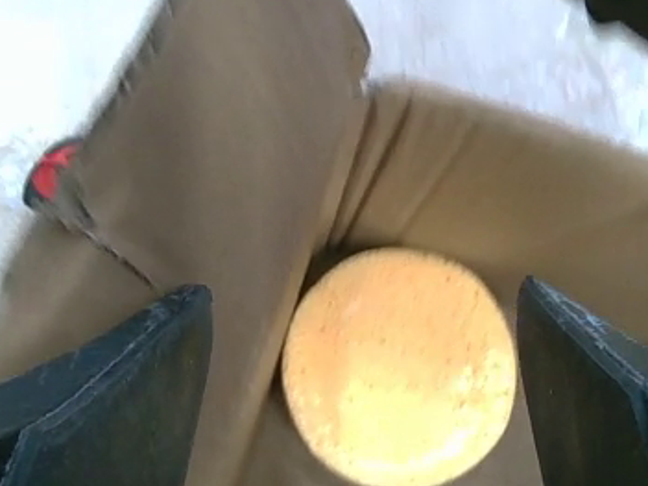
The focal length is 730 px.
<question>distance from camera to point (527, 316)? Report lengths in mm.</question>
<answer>Looks like 138 mm.</answer>
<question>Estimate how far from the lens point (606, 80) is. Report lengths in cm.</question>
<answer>Its depth is about 42.9 cm.</answer>
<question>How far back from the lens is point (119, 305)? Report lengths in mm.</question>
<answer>Approximately 147 mm.</answer>
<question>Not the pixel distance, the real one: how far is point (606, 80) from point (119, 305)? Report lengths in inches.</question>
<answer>About 14.6 in, straight-line.</answer>
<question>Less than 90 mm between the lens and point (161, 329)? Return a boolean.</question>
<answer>false</answer>
